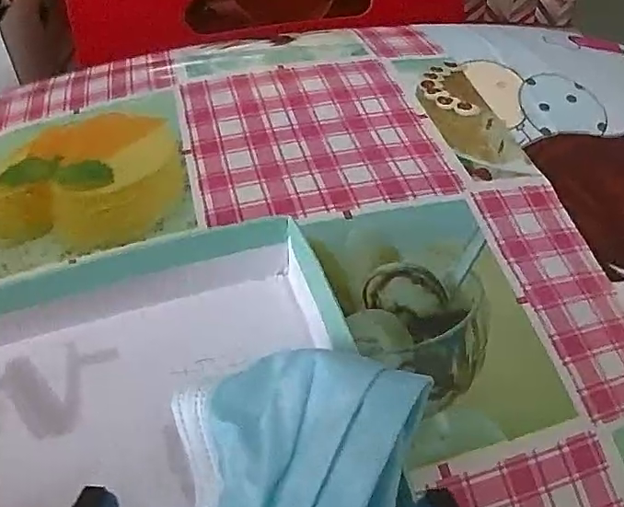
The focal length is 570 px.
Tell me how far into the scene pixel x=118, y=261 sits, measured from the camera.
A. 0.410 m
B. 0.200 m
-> B
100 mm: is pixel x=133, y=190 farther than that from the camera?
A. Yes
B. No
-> A
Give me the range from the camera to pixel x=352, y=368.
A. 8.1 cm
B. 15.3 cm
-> B
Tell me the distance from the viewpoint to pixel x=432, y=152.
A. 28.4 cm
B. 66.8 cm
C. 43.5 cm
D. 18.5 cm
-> A
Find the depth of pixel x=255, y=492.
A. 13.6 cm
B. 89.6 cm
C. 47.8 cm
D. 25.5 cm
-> A
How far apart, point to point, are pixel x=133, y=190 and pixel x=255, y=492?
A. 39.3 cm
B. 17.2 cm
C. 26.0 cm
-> B
